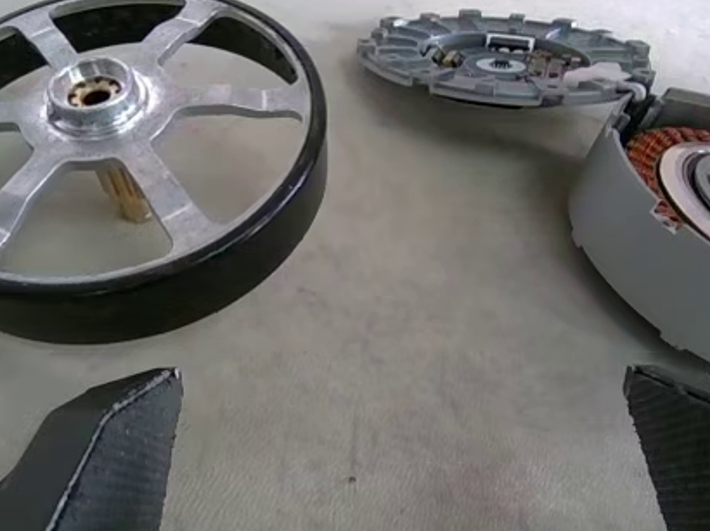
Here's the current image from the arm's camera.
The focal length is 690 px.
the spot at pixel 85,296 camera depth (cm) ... 11
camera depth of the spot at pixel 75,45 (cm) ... 16
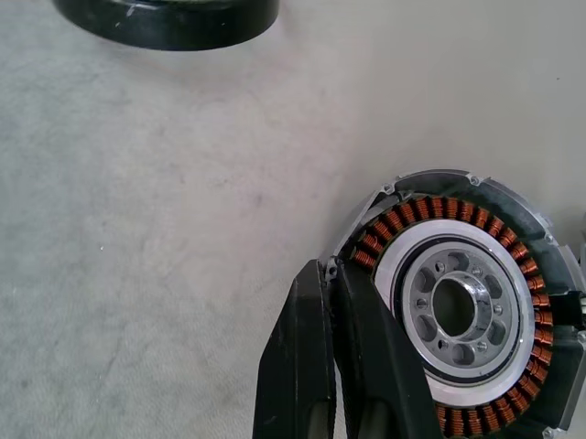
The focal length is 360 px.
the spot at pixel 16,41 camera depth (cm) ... 13
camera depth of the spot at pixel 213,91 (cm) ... 14
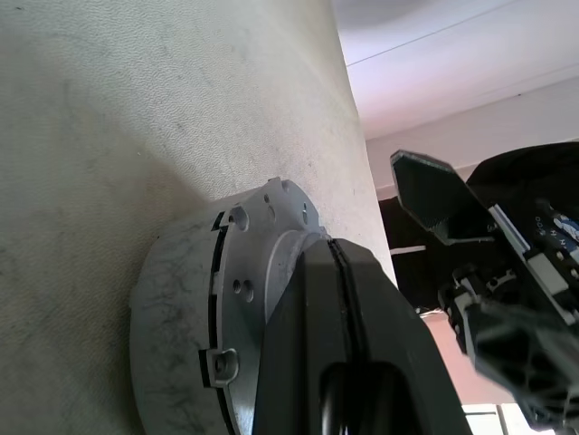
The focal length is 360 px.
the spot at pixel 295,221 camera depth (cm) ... 12
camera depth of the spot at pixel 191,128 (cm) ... 13
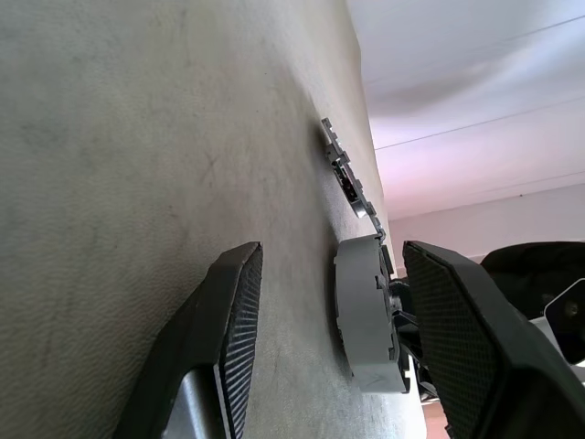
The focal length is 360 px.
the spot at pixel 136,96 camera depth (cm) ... 8
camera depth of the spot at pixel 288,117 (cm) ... 19
